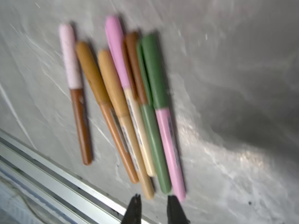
> Gripper-to-pink cap at pixel column 116, row 52 alignment offset, please.
Left 0.029m, up 0.053m.
> How far forward until the jaws are level with the pink cap at pixel column 116, row 52?
0.096m.
